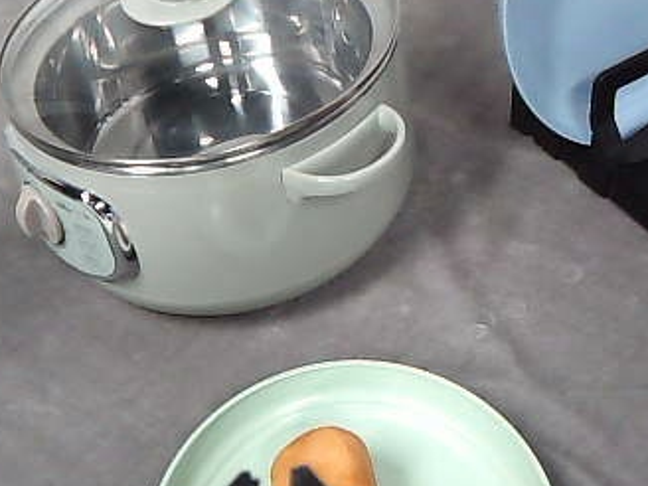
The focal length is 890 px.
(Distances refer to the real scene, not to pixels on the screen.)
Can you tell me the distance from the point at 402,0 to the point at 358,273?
30.6cm

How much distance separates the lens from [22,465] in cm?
49.9

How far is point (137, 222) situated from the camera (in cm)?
47.8

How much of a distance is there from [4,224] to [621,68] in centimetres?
42.8

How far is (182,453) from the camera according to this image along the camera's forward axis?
463 millimetres

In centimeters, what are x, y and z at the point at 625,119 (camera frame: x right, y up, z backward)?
(19.5, 8.0, -59.9)

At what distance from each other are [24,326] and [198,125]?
177mm

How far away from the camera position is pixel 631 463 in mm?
464

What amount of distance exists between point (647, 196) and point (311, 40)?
230 mm

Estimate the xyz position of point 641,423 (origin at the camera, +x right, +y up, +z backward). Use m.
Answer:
(0.167, -0.096, -0.479)

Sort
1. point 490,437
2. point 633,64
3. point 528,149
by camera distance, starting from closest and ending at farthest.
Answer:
point 490,437 < point 633,64 < point 528,149

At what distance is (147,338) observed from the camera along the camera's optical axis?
55.4 centimetres

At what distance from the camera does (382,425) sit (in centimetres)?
48.4

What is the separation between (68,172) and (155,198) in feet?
0.18

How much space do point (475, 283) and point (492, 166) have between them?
10.5 centimetres

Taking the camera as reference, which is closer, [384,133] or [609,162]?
[384,133]

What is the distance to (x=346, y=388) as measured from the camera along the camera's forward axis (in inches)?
19.47

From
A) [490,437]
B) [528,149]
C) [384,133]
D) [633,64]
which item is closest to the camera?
[490,437]

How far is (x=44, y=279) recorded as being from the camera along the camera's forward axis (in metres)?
0.60

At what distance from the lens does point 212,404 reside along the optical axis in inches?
20.25

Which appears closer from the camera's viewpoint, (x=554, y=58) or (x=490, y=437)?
(x=490, y=437)

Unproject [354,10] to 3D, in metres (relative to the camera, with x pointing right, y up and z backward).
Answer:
(0.018, 0.139, -0.547)
